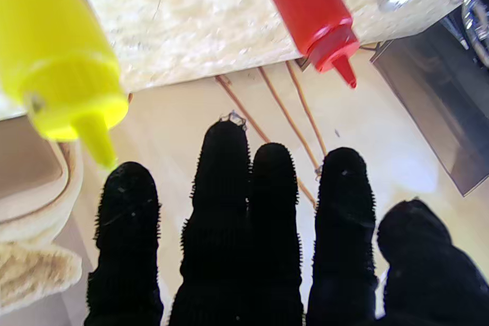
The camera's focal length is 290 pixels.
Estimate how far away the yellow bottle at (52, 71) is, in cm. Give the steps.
Actual span: about 4.5 cm
Edges: (5, 93), (111, 45)
Apparent span = sqrt((111 - 5)^2 + (93 - 45)^2) = 116 px
Distance from the camera = focal length * actual span / apparent span = 290 * 4.5 / 116 = 11.2 cm
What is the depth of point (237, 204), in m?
0.09
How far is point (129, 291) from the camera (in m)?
0.09
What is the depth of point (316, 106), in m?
0.59
